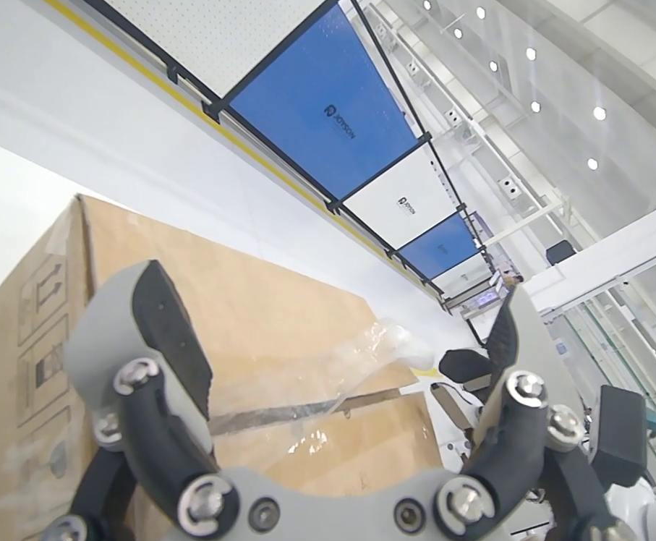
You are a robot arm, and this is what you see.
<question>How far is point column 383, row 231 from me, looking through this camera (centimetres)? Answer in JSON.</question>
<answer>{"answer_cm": 392.3}</answer>
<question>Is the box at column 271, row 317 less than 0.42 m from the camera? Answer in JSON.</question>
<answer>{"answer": true}</answer>
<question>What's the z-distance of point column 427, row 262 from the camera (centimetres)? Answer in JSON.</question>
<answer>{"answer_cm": 471.7}</answer>
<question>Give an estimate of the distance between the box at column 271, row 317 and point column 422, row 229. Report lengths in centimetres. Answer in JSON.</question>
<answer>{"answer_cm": 406.3}</answer>
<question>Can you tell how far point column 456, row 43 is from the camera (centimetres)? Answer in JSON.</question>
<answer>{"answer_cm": 658.2}</answer>
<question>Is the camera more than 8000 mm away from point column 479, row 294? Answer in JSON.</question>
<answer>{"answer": false}</answer>
